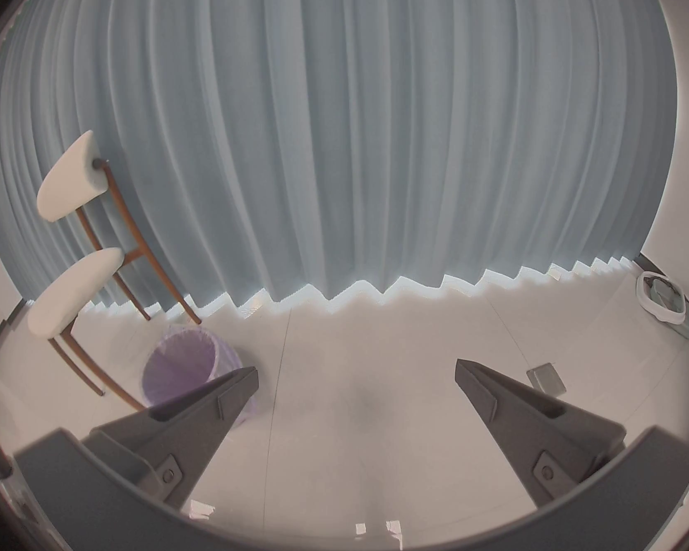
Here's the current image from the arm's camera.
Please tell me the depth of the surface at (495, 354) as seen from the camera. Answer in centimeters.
roughly 56.8 cm
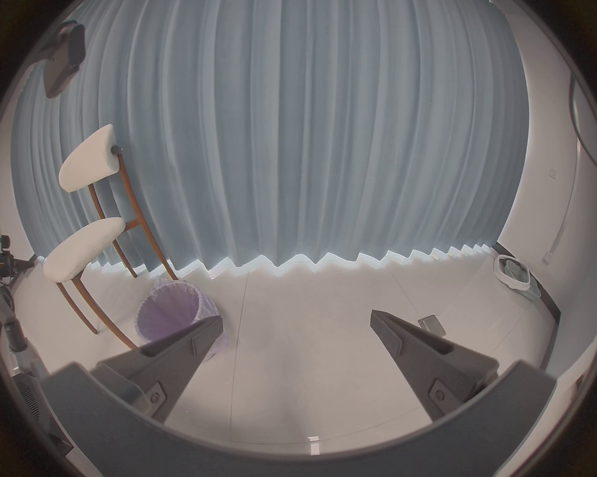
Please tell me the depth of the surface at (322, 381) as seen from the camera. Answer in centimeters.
roughly 40.9 cm
